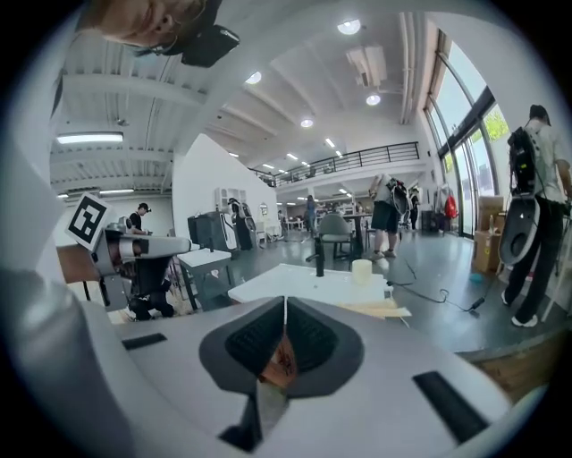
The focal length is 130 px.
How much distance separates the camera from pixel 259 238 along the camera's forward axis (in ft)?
16.645

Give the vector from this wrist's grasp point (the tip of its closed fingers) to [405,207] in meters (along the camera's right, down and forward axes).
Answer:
(1.816, -0.411, 1.586)

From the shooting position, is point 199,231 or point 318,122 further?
point 318,122

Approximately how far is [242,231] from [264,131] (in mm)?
6872

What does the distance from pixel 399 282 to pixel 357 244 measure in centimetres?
104.6

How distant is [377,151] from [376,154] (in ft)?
0.438

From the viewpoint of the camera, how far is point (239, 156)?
9292 mm

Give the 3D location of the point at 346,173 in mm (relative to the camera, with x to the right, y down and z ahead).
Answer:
(2791, -2809, 5945)

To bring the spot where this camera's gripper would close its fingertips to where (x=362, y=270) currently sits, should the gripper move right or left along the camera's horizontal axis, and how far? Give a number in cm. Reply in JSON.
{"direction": "right", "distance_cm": 32.6}

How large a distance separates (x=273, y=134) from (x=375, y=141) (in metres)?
5.892

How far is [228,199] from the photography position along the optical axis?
405.1cm

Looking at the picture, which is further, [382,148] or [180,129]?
[382,148]

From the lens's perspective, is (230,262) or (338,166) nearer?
(230,262)

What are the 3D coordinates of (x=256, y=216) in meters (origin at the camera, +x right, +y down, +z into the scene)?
(-1.254, -0.575, 5.066)

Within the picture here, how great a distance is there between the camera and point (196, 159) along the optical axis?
2924 millimetres

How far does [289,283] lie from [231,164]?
16.051 feet

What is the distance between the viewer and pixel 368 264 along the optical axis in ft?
1.743

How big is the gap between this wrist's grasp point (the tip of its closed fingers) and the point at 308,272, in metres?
0.697

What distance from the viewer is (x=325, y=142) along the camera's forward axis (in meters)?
7.346

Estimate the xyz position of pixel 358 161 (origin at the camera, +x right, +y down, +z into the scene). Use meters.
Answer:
(3.457, -3.433, 5.777)

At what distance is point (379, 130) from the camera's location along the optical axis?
4819 mm

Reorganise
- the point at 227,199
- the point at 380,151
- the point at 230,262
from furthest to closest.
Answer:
the point at 380,151 → the point at 227,199 → the point at 230,262

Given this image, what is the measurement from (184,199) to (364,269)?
3.467 meters

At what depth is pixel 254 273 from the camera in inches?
85.92

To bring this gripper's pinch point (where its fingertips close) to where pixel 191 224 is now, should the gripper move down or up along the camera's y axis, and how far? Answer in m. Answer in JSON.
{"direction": "up", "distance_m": 0.187}

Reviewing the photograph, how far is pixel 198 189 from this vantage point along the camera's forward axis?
305.8cm

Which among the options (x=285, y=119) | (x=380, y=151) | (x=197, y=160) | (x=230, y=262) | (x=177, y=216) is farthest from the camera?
(x=285, y=119)
